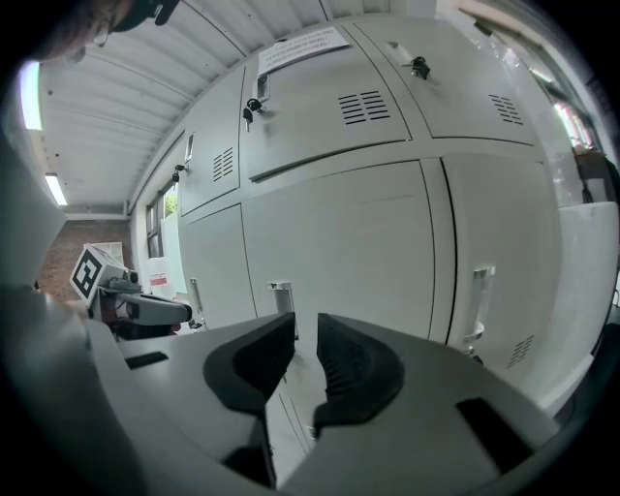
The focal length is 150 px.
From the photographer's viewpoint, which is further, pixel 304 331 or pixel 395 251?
pixel 304 331

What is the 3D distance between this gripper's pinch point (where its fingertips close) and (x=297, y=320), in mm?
141

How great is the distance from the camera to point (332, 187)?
19.3cm

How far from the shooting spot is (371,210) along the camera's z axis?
177 mm

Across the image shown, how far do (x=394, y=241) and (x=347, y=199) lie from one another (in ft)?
0.27

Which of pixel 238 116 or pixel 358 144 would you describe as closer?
pixel 358 144

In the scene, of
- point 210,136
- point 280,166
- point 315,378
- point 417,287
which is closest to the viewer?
point 417,287

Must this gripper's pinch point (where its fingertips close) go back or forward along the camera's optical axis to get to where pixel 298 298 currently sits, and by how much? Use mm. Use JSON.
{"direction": "forward", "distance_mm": 116}

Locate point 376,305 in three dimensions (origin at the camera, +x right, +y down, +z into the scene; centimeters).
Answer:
(9.2, 8.4, 18.1)

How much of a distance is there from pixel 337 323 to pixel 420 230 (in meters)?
0.15

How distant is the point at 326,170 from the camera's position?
0.636ft

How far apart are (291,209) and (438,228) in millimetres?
203

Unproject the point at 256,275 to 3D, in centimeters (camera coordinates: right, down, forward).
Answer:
(-9.5, 5.6, 25.0)

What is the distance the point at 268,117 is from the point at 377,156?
203 millimetres

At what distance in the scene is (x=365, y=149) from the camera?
0.17 meters

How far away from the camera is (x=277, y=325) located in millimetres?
87

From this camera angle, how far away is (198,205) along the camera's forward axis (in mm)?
308

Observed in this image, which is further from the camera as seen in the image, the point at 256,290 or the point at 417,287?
the point at 256,290

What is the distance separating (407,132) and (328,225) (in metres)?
0.17

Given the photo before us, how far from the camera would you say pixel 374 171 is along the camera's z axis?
0.17 metres

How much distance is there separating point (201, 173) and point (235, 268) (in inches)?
10.41

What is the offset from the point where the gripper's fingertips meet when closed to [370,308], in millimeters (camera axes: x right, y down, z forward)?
(92, 36, 78)

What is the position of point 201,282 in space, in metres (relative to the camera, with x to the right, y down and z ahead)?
(-0.274, 0.098, 0.319)

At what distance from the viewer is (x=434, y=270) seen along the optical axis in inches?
5.99

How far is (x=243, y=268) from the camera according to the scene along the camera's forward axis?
0.855ft

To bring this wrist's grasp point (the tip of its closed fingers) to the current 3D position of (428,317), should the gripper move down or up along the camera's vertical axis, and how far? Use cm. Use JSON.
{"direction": "down", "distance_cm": 4.8}

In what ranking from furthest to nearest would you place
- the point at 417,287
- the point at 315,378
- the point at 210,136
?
the point at 210,136 → the point at 315,378 → the point at 417,287
